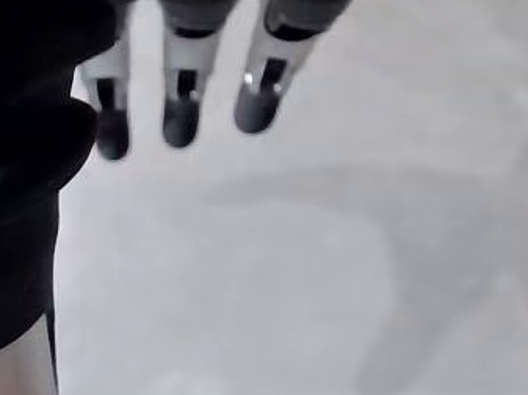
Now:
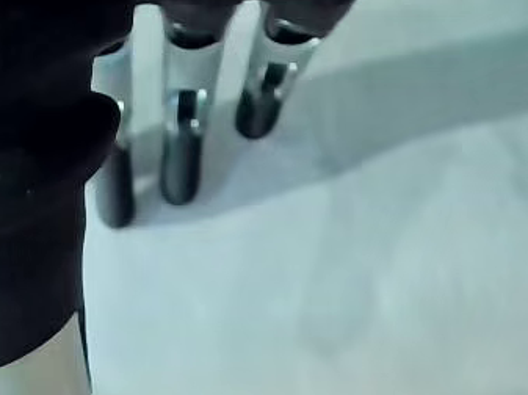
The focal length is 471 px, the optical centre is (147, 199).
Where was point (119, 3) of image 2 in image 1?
on the gripper
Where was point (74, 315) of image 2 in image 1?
on the gripper
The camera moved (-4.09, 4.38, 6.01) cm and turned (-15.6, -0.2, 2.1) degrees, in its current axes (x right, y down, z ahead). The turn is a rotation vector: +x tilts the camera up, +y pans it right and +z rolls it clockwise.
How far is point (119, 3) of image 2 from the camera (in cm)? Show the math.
In image 1: it moves with the camera, so can't triangulate
Depth ≈ 6.0 cm
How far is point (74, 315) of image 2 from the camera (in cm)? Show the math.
In image 1: it moves with the camera, so can't triangulate
Depth ≈ 7.8 cm
